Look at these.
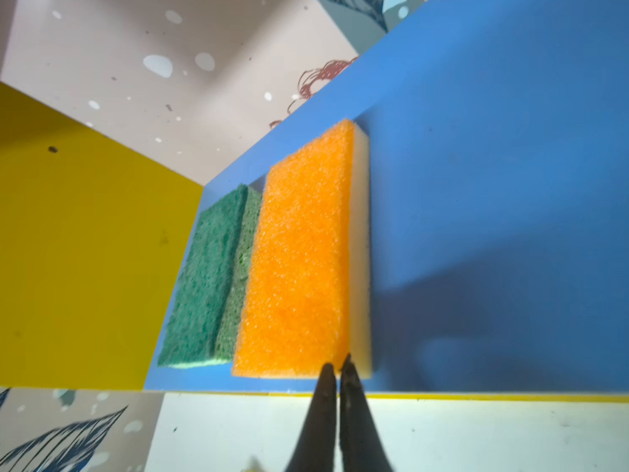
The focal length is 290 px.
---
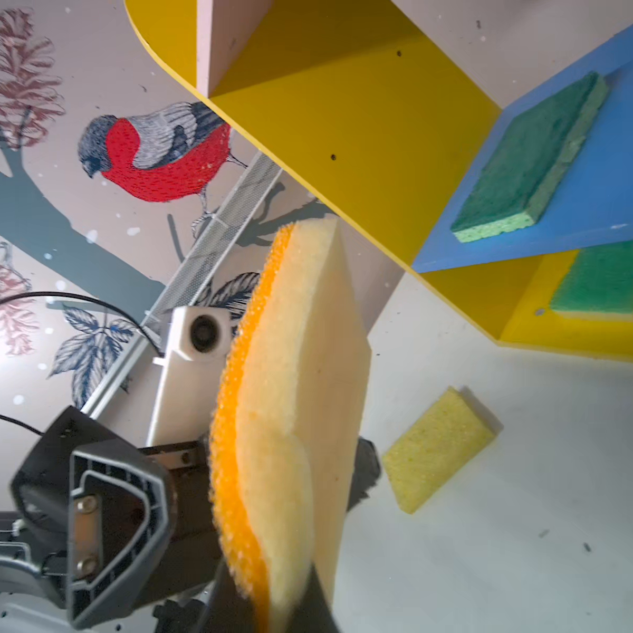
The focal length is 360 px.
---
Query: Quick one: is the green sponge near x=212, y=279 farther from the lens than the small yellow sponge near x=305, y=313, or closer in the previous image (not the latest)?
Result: farther
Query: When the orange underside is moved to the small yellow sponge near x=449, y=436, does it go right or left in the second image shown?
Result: right
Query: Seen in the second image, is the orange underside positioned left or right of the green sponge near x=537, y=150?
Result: left
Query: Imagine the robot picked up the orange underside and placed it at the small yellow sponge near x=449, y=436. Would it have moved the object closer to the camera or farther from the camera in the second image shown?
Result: farther
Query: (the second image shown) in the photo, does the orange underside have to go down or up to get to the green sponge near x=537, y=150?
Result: up
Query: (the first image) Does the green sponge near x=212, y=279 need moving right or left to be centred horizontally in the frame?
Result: right
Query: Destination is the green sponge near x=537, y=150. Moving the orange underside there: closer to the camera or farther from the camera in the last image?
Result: farther
